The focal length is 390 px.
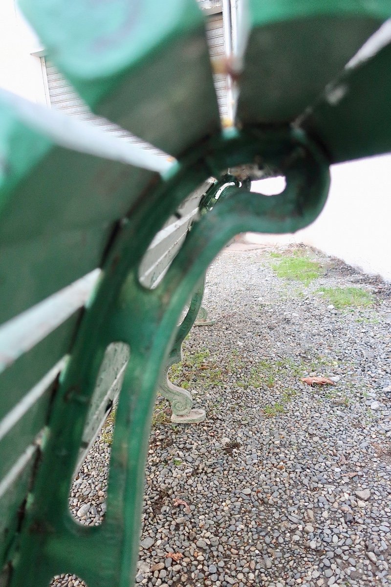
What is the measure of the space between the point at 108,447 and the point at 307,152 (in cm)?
274

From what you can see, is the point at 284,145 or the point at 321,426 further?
the point at 321,426

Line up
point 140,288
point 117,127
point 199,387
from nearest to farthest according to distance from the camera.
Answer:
point 117,127, point 140,288, point 199,387

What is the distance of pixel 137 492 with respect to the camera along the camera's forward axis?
786mm

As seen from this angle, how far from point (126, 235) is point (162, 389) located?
2.42 meters

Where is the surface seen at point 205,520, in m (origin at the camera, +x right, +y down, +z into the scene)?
(0.06, 1.30, 2.22)

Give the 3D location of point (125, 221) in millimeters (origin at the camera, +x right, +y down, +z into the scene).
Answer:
(-131, -135, 728)

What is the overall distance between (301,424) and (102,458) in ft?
5.00

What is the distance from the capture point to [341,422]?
3.04 meters

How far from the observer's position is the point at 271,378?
3680mm

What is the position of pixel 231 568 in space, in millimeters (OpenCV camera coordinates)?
(185, 1391, 1955)

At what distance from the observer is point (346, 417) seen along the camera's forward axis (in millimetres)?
3105

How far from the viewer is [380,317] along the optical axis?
4.93 m

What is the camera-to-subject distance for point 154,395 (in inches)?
29.9

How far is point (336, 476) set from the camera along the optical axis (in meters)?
2.51

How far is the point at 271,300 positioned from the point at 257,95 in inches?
213

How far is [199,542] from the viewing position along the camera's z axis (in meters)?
2.09

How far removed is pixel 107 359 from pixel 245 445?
2006mm

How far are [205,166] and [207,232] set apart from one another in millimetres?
137

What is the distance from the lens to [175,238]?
2404 millimetres

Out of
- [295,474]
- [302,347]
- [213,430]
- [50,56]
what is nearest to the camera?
[50,56]

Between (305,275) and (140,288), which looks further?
(305,275)

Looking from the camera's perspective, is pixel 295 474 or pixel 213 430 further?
pixel 213 430
